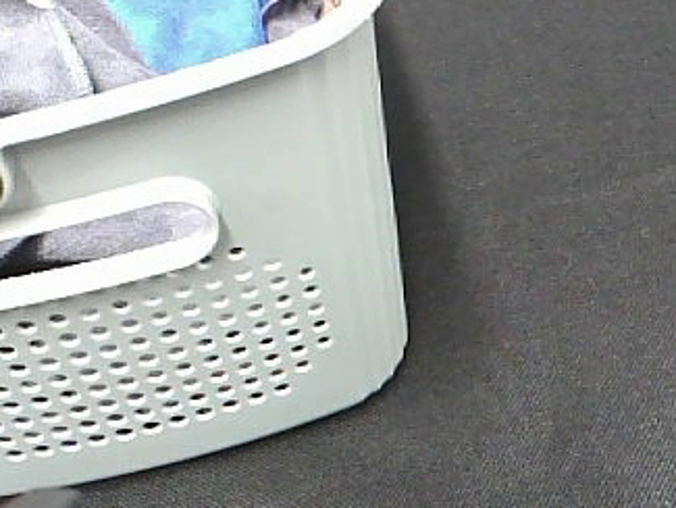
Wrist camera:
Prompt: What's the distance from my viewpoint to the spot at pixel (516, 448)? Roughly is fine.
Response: 0.40 m.

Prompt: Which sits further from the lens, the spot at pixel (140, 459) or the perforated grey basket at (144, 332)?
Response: The spot at pixel (140, 459).

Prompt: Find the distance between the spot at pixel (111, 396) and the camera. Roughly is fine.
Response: 0.37 m.

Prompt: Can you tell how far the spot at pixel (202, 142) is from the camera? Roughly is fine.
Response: 0.29 m.

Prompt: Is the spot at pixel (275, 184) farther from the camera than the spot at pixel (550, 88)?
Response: No.

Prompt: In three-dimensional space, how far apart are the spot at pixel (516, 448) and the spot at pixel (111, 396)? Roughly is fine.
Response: 0.16 m.

